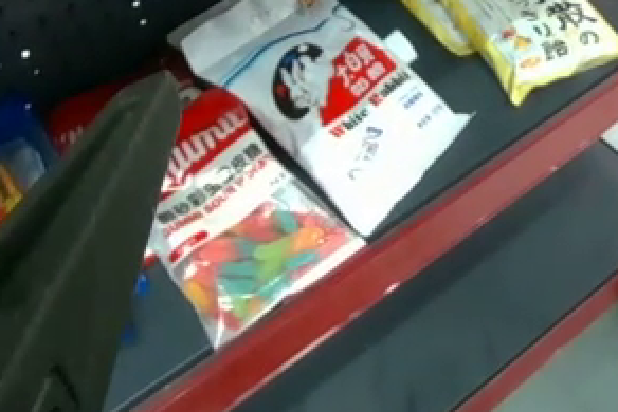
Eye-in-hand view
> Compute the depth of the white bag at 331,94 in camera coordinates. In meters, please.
0.541 m
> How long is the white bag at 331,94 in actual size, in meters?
0.208 m
